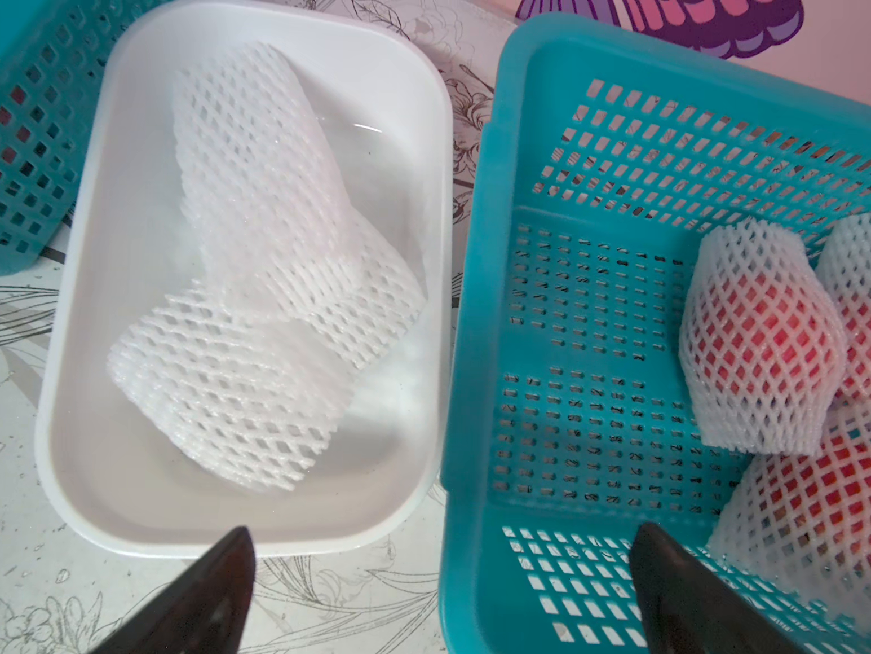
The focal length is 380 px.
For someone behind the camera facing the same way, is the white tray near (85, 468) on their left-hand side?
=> yes
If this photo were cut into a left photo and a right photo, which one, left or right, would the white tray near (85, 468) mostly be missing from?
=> right
